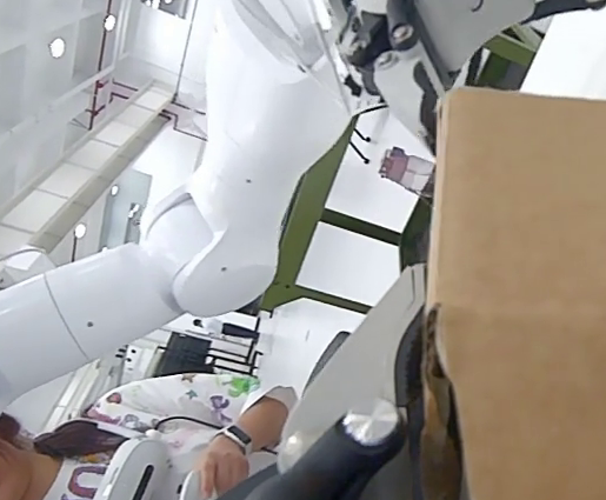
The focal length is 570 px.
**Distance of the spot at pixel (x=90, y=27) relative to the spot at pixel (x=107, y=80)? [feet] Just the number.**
1.9

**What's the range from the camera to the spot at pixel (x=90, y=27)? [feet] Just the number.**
22.9

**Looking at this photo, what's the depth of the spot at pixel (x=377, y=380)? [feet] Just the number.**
0.3

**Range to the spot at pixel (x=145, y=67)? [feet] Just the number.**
23.4

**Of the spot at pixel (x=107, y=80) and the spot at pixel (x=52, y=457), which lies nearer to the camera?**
spot at pixel (x=52, y=457)

